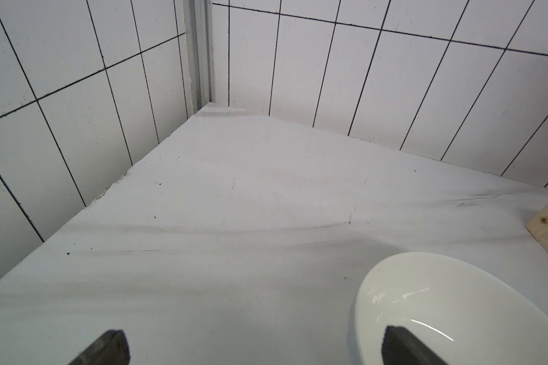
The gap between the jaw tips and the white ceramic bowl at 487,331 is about 17 cm.
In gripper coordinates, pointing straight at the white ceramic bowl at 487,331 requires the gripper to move down.
